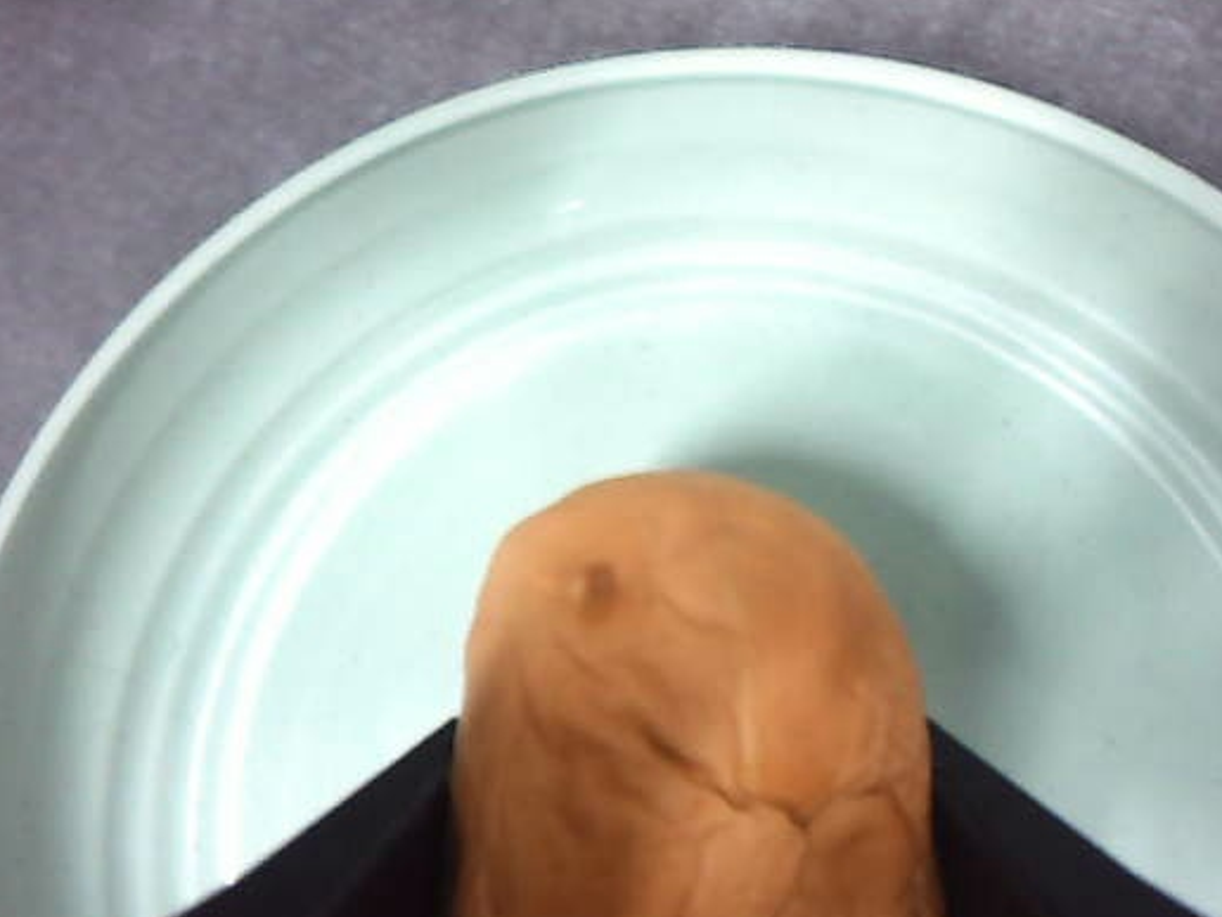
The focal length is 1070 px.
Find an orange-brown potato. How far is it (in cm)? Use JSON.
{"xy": [699, 882], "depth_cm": 8.8}
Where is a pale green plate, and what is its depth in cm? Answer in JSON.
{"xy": [1111, 437], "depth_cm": 13.5}
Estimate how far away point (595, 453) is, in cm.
14.7
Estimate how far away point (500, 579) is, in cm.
10.6
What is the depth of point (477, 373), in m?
0.149
